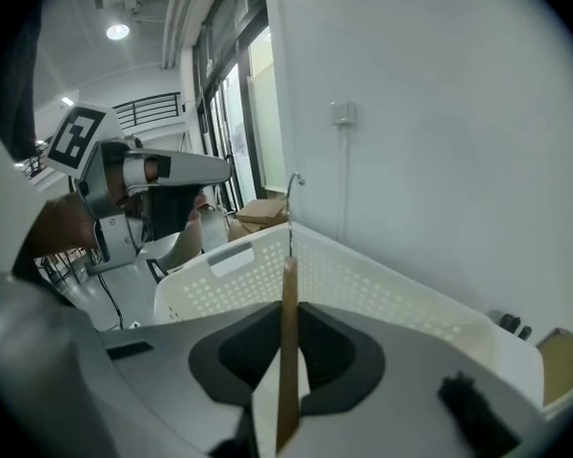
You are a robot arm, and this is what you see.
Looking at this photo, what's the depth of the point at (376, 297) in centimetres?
The depth is 17.7 cm.
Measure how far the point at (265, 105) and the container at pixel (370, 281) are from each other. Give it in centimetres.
Around 168.7 cm, point to point.
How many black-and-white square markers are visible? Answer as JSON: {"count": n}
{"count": 1}
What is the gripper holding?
A wooden hanger
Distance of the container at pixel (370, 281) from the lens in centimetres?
18.1 cm or so.
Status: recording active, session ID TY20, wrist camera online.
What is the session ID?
The session ID is TY20.
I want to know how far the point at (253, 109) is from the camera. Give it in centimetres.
The point at (253, 109) sits about 137.4 cm away.
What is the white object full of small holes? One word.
Basket
